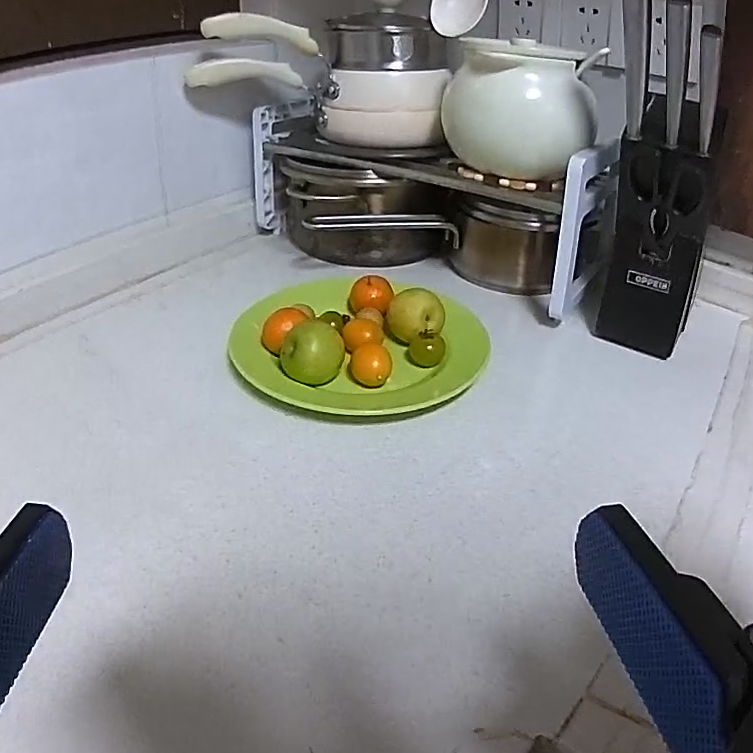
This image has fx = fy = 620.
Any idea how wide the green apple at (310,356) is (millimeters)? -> roughly 45 mm
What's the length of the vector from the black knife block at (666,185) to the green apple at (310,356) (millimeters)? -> roughly 327 mm
